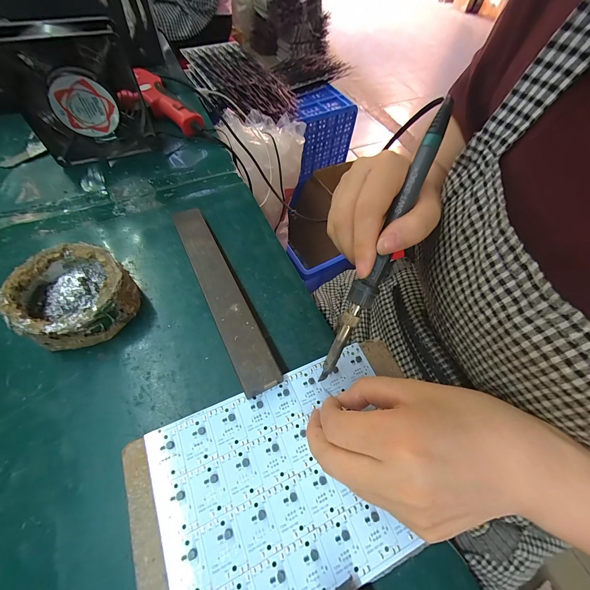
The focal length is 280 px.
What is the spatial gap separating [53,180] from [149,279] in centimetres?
19.4

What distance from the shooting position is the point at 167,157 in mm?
358

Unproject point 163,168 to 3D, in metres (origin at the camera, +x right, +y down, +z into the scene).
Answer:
(-0.167, -0.161, 0.350)

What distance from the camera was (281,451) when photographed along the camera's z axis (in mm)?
189

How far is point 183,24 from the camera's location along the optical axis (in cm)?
94.6

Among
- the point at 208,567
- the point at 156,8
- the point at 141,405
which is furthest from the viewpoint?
the point at 156,8

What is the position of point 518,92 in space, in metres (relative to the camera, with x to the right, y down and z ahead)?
(0.128, -0.116, 0.159)

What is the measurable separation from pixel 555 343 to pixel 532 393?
0.04m

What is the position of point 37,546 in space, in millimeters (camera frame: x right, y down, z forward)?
(-159, 155, 171)

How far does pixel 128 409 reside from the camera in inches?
8.39

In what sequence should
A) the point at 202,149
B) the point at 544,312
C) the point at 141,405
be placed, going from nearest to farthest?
the point at 544,312 → the point at 141,405 → the point at 202,149

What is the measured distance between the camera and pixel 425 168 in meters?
0.18

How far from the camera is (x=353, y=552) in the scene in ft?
0.54

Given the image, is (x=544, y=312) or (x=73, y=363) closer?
(x=544, y=312)

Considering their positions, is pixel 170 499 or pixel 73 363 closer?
pixel 170 499

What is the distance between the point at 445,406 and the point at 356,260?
98 mm

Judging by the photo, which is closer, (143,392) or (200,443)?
(200,443)

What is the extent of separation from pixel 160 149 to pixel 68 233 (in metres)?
0.16

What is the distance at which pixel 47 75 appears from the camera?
26.9 cm

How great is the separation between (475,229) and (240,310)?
17.6 cm

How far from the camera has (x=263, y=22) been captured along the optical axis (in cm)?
195.4

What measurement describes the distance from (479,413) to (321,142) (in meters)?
1.19

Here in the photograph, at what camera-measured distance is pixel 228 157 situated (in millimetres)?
377
